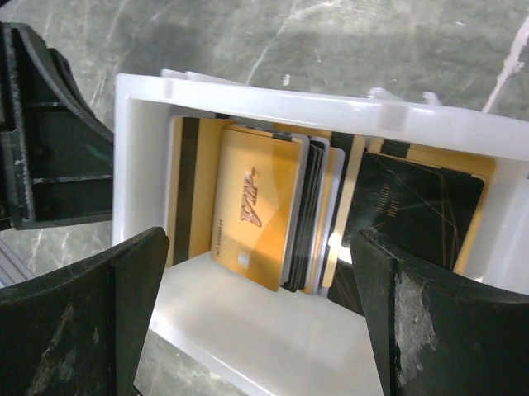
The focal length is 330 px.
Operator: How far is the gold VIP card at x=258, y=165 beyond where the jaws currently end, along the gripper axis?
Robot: Looks like 4.7 centimeters.
